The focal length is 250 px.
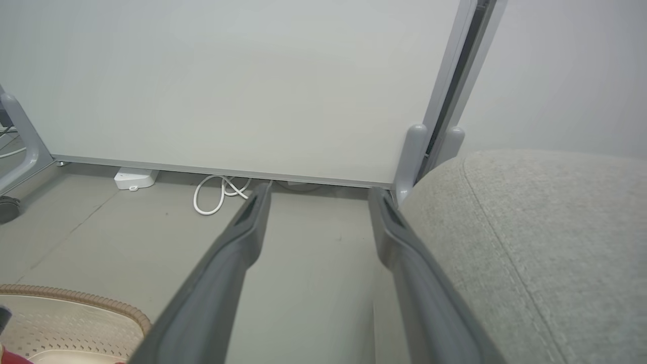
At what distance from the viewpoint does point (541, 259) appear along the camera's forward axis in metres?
0.139

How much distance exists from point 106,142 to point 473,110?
0.860m

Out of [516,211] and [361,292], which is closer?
[516,211]

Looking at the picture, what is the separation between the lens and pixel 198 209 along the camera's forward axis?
621 millimetres

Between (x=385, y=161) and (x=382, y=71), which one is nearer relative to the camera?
(x=382, y=71)

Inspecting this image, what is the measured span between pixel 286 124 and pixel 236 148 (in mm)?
143

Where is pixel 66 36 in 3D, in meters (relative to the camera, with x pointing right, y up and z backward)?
(-0.503, 0.285, -0.455)

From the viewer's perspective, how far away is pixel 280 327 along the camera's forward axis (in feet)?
1.382

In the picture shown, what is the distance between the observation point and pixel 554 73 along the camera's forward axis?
0.438 metres

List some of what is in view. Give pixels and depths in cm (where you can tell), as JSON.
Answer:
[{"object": "seat", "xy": [545, 237], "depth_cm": 14.8}, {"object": "basket", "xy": [75, 298], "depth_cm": 28.2}, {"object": "white box", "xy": [135, 177], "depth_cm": 66.3}, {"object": "white panel", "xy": [228, 86], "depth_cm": 50.1}, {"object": "coiled white cord", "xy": [220, 194]}]

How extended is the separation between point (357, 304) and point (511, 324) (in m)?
0.371

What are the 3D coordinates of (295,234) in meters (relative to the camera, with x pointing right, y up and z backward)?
(-0.060, -0.127, -0.581)

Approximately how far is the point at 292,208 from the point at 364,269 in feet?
0.785

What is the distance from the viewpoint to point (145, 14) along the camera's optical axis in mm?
429

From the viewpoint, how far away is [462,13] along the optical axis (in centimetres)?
39.7

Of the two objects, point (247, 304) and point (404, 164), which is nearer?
point (247, 304)

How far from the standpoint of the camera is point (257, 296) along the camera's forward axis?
462 millimetres

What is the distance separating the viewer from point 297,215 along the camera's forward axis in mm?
629
